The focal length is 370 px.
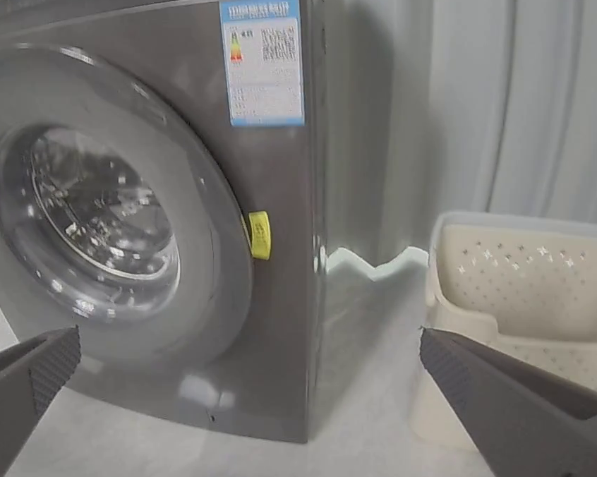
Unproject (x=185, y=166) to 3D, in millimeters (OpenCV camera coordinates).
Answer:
(-111, -69, 347)

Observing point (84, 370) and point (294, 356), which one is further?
point (84, 370)

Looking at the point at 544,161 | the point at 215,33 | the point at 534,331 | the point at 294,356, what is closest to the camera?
the point at 215,33

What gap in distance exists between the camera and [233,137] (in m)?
0.32

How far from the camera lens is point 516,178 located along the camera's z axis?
88.7 centimetres

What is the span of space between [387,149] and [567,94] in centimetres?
47.1

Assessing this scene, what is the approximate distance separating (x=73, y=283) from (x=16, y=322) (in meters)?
0.22

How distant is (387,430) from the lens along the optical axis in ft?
2.24

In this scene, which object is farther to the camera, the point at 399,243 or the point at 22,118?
the point at 399,243

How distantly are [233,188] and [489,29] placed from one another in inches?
28.41

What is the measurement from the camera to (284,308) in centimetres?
44.1

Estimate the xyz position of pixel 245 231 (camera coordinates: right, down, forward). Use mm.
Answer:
(-55, -6, 383)

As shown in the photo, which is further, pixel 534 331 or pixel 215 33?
pixel 534 331

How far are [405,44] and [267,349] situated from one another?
67.1 cm

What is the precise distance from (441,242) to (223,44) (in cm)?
50.8

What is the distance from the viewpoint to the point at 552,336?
700 millimetres

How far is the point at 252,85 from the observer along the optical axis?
290 millimetres

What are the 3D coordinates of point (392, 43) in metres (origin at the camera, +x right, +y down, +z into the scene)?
(0.217, -0.410, 0.718)

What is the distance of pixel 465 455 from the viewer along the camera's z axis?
624mm

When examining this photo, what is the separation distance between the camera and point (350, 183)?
944 millimetres

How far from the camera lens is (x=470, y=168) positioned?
0.89 meters

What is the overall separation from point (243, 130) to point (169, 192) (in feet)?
0.37

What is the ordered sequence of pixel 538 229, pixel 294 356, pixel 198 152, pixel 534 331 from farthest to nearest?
pixel 534 331 > pixel 538 229 > pixel 294 356 > pixel 198 152
